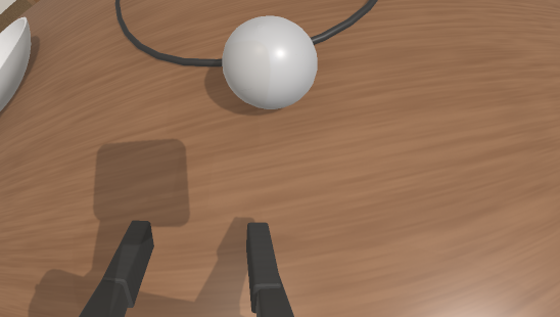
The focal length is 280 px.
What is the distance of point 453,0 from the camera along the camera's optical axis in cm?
15.1

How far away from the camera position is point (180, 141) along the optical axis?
0.423 feet

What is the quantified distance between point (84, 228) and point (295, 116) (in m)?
0.119

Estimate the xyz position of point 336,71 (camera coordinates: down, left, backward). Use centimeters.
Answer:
(-4.3, -2.9, -13.4)

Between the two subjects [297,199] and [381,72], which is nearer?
[297,199]

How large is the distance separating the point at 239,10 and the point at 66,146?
0.141m

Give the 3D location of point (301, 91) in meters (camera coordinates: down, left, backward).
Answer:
(-0.026, -0.009, -0.109)

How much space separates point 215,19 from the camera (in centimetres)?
16.5

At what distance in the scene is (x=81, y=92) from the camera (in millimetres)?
160

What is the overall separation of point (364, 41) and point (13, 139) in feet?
0.868

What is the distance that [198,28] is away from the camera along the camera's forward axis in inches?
6.46

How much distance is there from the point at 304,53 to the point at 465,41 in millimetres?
112

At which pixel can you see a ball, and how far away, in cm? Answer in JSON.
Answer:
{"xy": [270, 62], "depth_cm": 9.7}

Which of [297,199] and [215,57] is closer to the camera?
[297,199]

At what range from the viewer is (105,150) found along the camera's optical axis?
5.27 inches

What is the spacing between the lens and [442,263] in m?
0.092

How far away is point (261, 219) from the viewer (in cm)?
10.9
